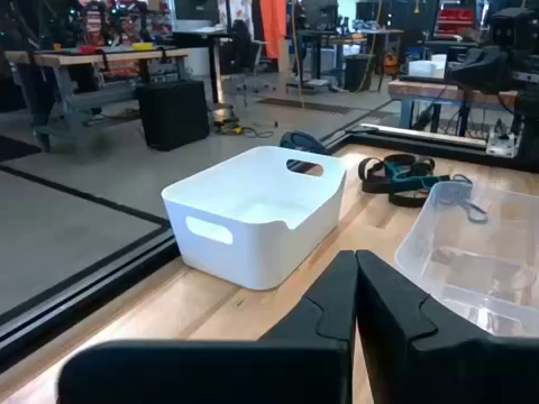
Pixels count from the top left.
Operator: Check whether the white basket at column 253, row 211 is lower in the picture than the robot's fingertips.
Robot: No.
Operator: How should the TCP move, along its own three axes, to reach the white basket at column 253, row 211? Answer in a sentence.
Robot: Shift 10.8 cm to the left, 12.0 cm down and 36.3 cm forward.
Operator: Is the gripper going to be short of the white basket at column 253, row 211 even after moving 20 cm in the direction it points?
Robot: yes
